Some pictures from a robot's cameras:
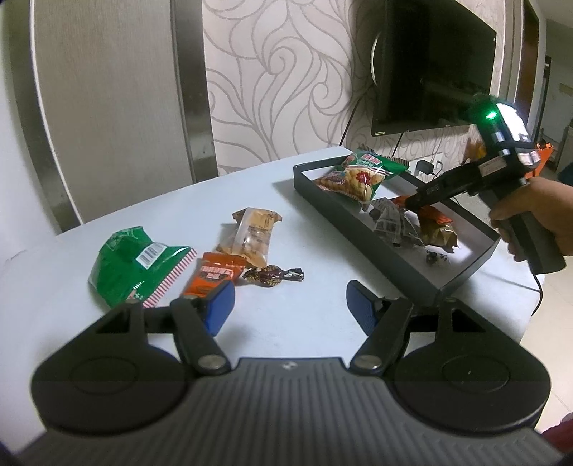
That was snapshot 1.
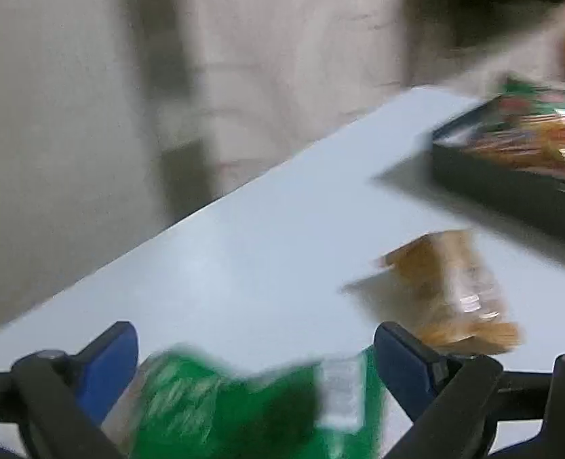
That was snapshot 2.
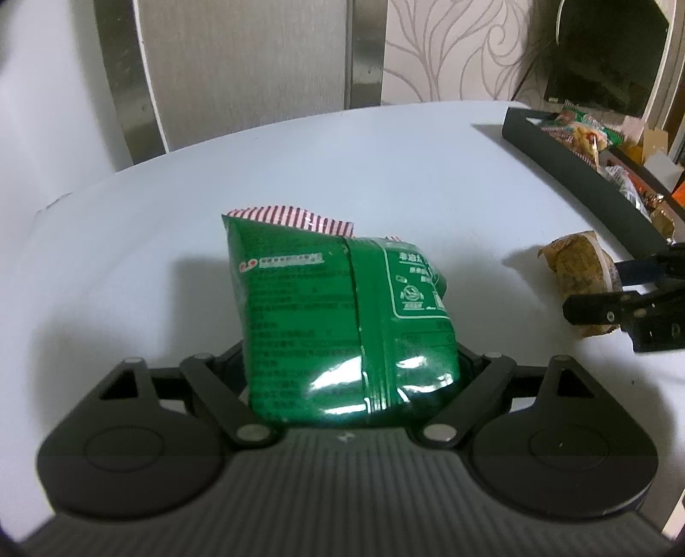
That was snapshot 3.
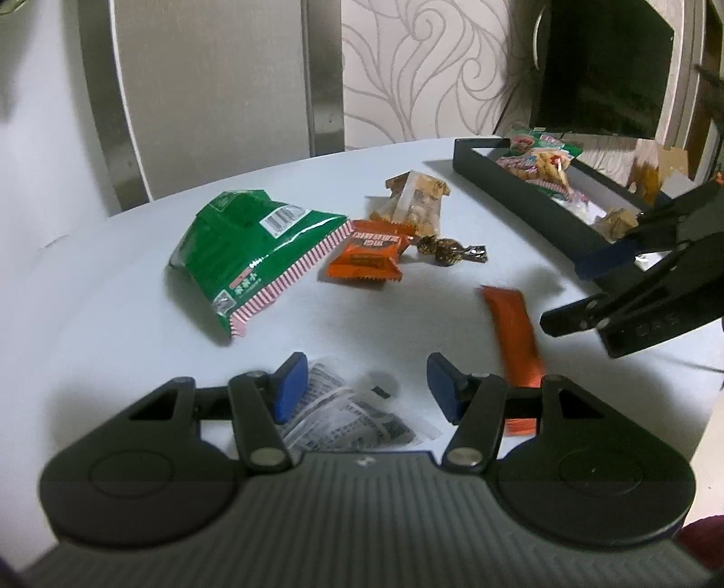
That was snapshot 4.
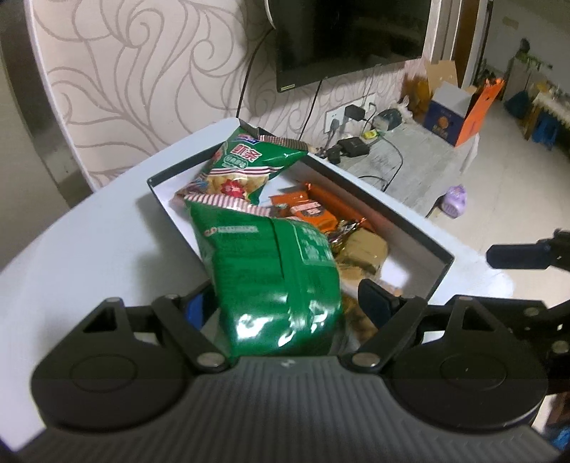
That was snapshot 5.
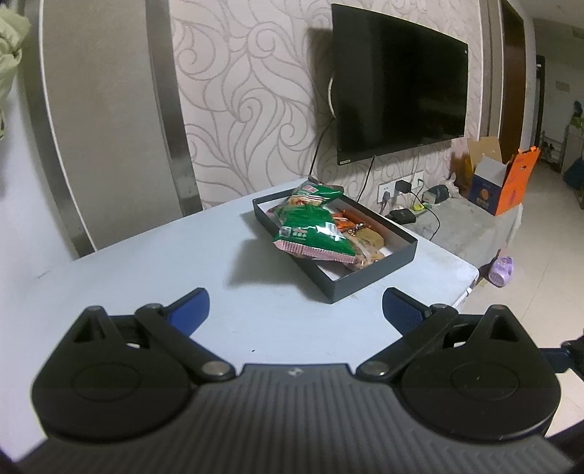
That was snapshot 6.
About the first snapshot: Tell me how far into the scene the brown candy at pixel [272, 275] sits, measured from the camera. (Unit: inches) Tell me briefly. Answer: I'd estimate 10.9 inches.
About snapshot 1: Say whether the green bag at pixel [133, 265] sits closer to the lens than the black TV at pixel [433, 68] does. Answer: yep
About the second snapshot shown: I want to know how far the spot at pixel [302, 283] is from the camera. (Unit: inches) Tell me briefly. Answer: It's about 12.4 inches away.
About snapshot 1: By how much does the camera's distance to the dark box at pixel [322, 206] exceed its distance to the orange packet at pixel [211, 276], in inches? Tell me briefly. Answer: I'd say 4.5 inches.
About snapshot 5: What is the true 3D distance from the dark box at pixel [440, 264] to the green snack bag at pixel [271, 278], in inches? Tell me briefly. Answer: 7.3 inches or so.
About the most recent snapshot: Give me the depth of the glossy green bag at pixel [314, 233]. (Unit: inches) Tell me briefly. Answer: 13.4 inches, roughly.
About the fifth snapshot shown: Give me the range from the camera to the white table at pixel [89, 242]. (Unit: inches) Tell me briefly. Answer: Roughly 10.4 inches.
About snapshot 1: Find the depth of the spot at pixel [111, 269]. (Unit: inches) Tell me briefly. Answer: About 8.8 inches from the camera.
